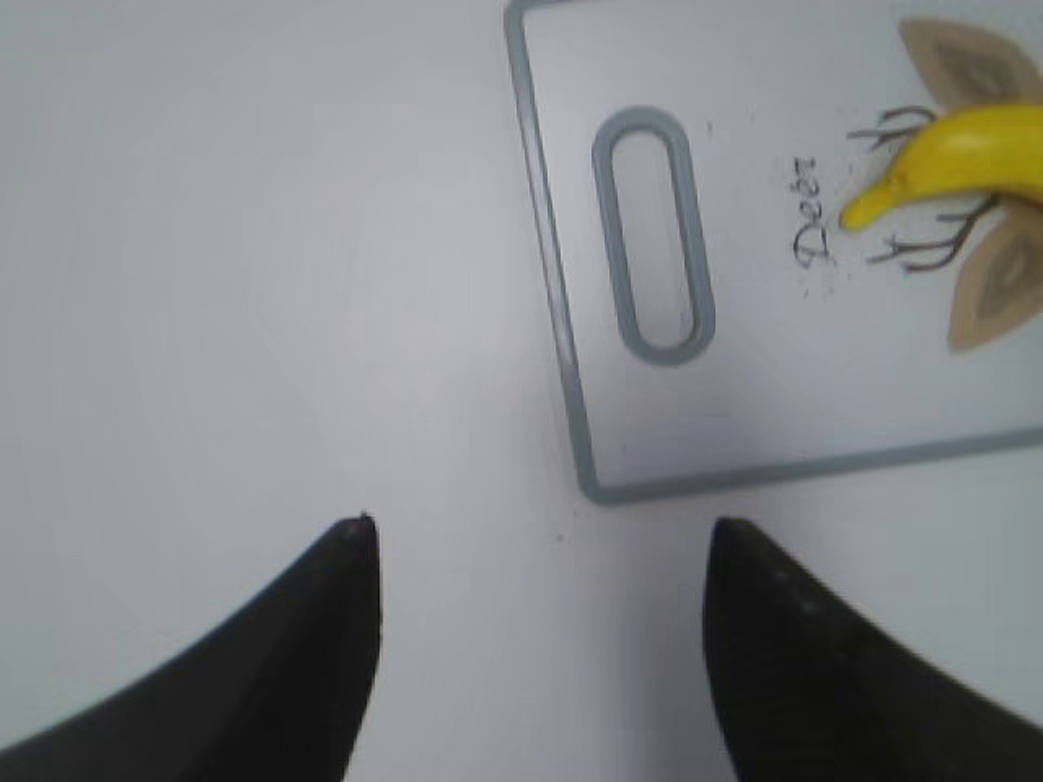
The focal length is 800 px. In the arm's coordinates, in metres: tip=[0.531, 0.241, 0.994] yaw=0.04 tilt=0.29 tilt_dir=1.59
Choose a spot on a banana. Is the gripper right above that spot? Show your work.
Banana: at (986, 147)
Spot straight below the gripper: (529, 407)
Offset right in the picture ≈ 0.166 m
Offset up in the picture ≈ 0.102 m
Picture right, in the arm's axes = (cos(yaw), sin(yaw)) = (cos(0.04), sin(0.04)) = (0.999, 0.040)
Picture up, in the arm's axes = (-sin(yaw), cos(yaw)) = (-0.040, 0.999)
Move = offset right · picture right + offset up · picture up = 0.166 · (0.999, 0.040) + 0.102 · (-0.040, 0.999) = (0.162, 0.109) m
New position = tip + move = (0.531, 0.241) + (0.162, 0.109) = (0.693, 0.350) m
Distance to move = √(0.162² + 0.109²) = 0.195 m
Lined up (within 0.02 m)? 0.195 ≥ 0.02, so no
